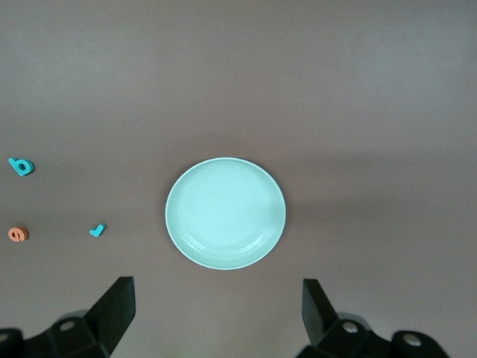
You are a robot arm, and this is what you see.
Give me the range from the camera to the round mint-green plate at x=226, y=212. Give it in millimetres. Return JSON. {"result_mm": 494}
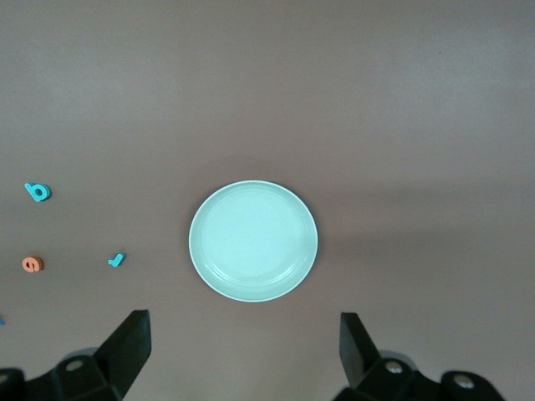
Give me the range from the camera to the round mint-green plate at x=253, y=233. Give it in millimetres. Return JSON. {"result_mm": 515}
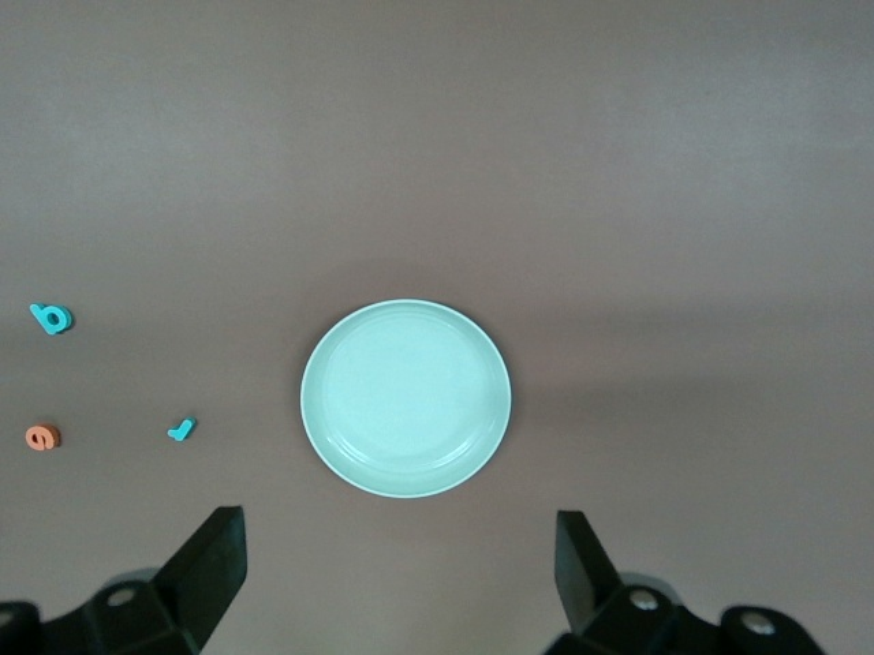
Give me the range from the camera to the round mint-green plate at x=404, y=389. Give it in millimetres. Return JSON. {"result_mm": 516}
